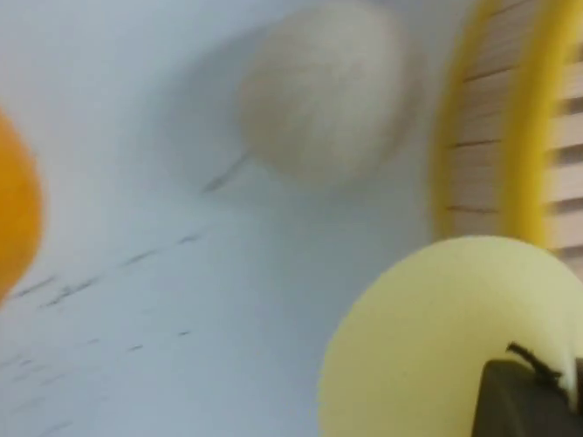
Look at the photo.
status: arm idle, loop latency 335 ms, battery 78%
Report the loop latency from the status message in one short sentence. The loop latency is 335 ms.
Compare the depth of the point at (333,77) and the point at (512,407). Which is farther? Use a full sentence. Of the point at (333,77) and the point at (512,407), the one with the larger depth is the point at (333,77).
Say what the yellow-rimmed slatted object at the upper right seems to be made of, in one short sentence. It seems to be made of plastic.
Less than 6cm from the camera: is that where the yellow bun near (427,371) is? nope
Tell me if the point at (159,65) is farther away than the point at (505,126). yep
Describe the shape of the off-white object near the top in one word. Round
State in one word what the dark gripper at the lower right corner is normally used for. Grasping
